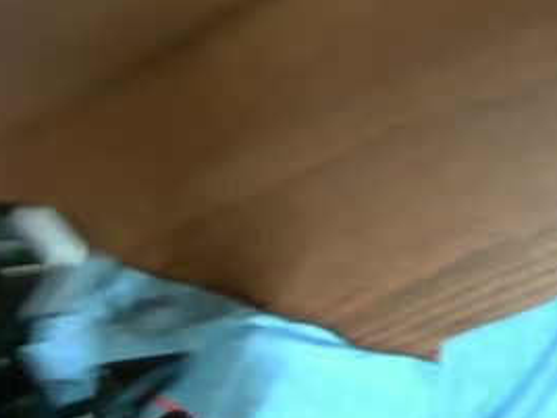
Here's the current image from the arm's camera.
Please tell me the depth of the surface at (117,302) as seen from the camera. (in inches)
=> The depth is 22.4 inches.
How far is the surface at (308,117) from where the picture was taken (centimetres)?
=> The surface at (308,117) sits about 50.4 centimetres away.
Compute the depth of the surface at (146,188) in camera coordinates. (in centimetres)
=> Somewhere near 58.3 centimetres.
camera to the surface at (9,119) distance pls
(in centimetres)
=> The surface at (9,119) sits about 67.0 centimetres away.
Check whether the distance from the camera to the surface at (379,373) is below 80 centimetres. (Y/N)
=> Y.
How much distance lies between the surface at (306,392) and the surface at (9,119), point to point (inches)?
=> I get 15.7 inches.
